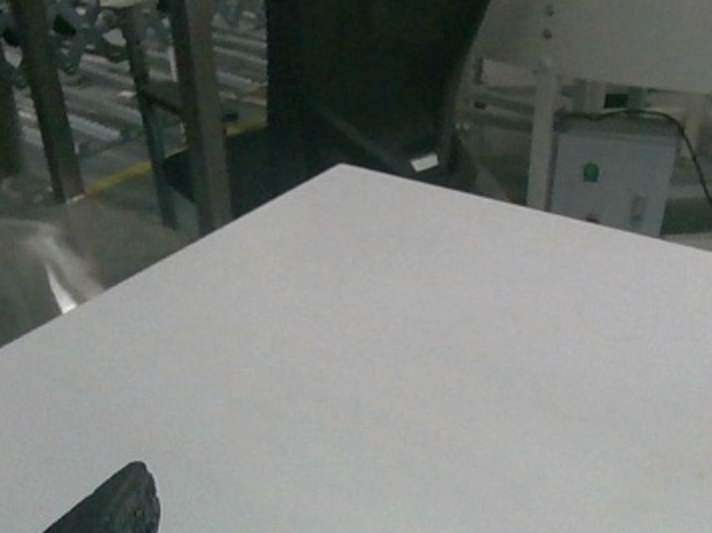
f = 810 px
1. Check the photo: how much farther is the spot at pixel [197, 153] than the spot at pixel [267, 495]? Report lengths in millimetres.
728
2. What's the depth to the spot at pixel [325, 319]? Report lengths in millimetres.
613
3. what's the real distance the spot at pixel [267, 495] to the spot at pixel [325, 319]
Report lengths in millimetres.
185
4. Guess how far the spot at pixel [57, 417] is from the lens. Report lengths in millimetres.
522
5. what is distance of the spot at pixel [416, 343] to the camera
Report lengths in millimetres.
580
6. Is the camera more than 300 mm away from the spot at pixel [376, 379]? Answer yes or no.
Yes.
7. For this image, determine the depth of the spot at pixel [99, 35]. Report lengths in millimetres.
1734
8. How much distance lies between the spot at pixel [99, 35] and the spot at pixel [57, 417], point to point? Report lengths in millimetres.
1383
